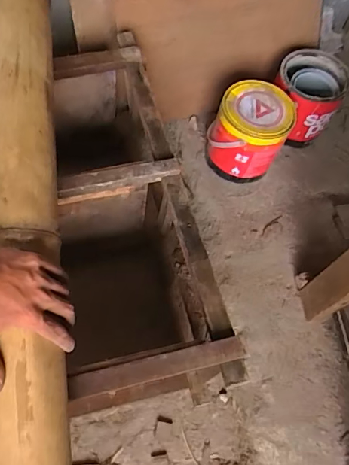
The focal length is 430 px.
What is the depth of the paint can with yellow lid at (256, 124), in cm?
93.9
